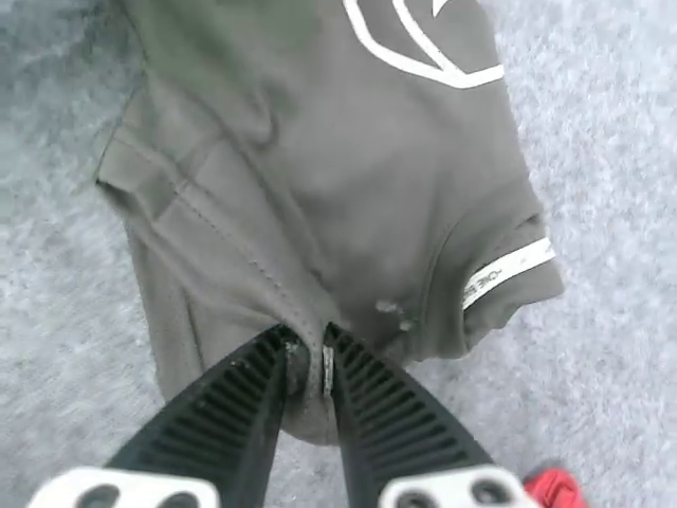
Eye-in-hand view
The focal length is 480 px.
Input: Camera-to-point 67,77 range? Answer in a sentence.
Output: It's roughly 17.9 cm from the lens.
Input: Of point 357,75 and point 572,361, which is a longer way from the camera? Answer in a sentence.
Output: It's point 572,361.
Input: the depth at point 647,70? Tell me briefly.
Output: 27.1 cm, roughly.
